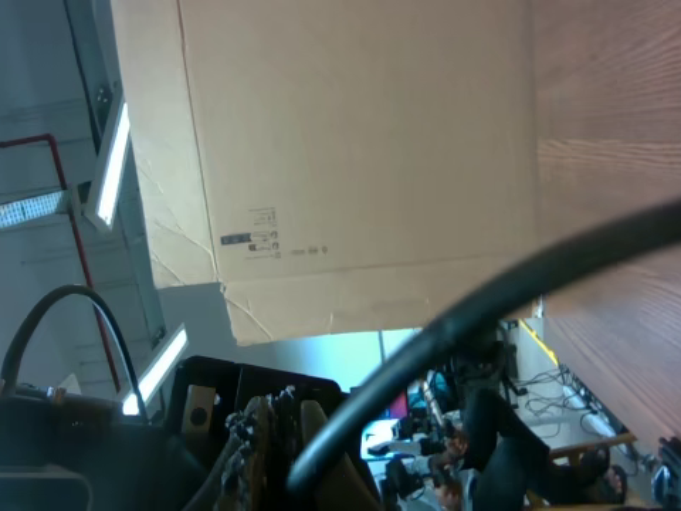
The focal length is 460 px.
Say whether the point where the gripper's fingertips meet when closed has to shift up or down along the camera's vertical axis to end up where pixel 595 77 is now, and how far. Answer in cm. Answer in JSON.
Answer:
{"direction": "up", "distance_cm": 28.1}

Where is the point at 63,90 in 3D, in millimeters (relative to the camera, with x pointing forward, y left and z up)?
(2846, 1826, 1091)

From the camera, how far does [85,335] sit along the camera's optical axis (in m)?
3.196

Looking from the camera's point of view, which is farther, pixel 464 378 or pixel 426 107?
pixel 464 378

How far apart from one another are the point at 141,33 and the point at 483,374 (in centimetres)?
308.7

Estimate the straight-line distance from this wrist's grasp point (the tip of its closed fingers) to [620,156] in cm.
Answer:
67.3

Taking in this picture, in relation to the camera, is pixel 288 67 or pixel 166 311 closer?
pixel 288 67

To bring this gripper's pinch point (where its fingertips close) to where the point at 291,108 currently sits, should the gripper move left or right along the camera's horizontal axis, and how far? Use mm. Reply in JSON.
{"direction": "left", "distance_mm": 85}

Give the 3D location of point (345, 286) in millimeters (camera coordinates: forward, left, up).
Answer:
(929, -8, -61)

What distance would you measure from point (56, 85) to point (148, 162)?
2623mm

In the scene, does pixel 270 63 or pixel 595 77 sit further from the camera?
pixel 270 63

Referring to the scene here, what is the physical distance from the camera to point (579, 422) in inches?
98.33

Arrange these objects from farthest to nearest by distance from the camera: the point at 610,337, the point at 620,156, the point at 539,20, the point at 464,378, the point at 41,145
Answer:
the point at 464,378, the point at 41,145, the point at 539,20, the point at 610,337, the point at 620,156

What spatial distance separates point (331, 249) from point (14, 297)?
9.365 ft

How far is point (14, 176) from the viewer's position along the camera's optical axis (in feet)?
9.334

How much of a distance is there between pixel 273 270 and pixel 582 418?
7.376 feet

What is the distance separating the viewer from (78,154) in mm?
2906

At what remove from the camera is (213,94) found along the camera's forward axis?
866 millimetres

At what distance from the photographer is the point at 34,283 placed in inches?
118.76

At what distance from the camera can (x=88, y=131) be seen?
2.893 metres

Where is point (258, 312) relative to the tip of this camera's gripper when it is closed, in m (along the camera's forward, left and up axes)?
(0.845, 0.160, -0.084)

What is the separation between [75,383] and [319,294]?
76.50 inches

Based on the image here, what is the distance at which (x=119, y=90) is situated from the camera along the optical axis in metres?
2.883

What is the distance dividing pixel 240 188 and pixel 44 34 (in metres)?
2.871

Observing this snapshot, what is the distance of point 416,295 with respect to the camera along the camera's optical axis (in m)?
0.938

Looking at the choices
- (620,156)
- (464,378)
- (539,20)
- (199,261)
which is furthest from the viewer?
(464,378)

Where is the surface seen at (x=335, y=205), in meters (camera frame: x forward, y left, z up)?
(0.902, 0.012, 0.098)
